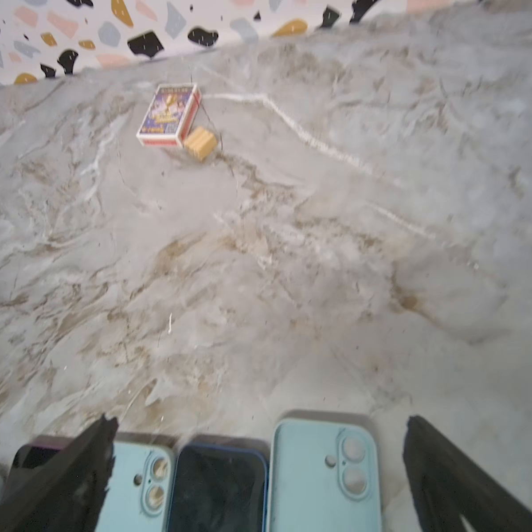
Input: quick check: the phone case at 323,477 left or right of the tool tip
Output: My answer: right.
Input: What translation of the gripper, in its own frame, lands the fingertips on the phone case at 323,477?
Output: Shift 4.8 cm to the right, 13.9 cm down and 6.5 cm forward.
